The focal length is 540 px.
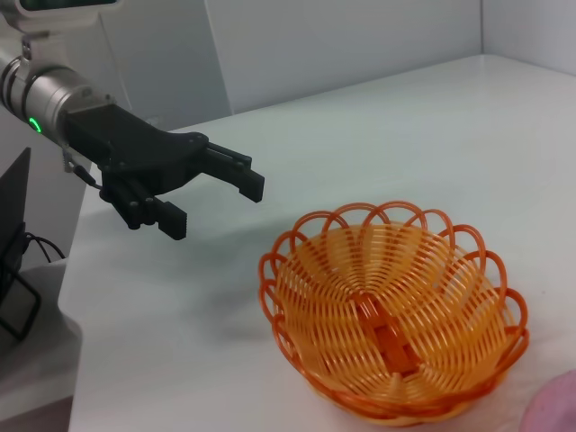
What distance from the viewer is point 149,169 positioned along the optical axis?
383 mm

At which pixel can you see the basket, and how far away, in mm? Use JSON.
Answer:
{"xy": [396, 310], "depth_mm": 320}

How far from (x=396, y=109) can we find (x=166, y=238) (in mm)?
350

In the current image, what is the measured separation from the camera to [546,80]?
0.667m

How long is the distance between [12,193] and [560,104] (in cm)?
73.0

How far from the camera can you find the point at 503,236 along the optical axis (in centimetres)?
38.5

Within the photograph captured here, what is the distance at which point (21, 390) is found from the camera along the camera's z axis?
65.7 cm

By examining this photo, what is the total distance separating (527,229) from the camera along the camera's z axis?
0.387 metres

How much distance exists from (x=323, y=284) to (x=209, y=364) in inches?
3.33

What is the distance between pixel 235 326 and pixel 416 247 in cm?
12.6

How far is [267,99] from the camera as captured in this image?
2.648 feet

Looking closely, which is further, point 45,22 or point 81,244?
point 81,244

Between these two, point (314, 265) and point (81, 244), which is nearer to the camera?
point (314, 265)

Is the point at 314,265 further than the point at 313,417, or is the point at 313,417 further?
the point at 314,265

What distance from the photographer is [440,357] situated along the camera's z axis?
10.89 inches

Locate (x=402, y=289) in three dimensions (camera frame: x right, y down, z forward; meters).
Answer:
(0.066, 0.044, 0.332)

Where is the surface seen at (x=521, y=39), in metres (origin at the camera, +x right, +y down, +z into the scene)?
(0.307, -0.241, 0.742)

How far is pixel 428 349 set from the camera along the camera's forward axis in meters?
0.285
